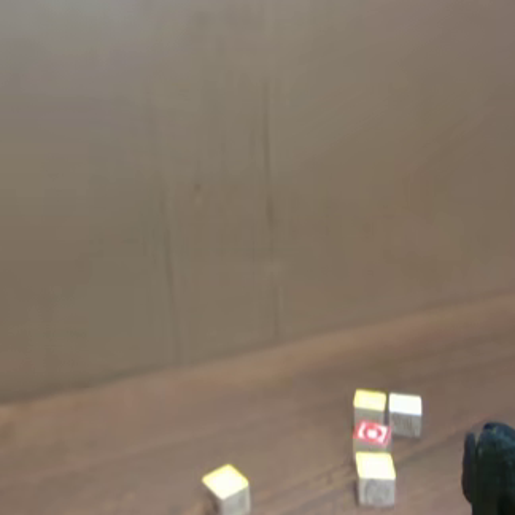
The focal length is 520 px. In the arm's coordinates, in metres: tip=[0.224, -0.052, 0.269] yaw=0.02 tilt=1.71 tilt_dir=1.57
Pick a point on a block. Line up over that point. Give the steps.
Block: at (228, 487)
Where the gripper would land: below the image
Gap right in the image: about 0.012 m
Gap up in the image: about 0.278 m
Image right, in the arm's axes = (cos(yaw), sin(yaw)) = (cos(0.02), sin(0.02)) = (1.000, 0.020)
Image up, in the arm's axes = (-sin(yaw), cos(yaw)) = (-0.020, 1.000)
Move = gap right * image right + gap up * image up = 0.012 * (1.000, 0.020) + 0.278 * (-0.020, 1.000) = (0.006, 0.278) m
New position = tip + move = (0.224, -0.052) + (0.006, 0.278) = (0.230, 0.226) m
Distance to move = sqrt(0.006^2 + 0.278^2) = 0.278 m
Lined up already (within 0.02 m)? 0.278 >= 0.02, so no
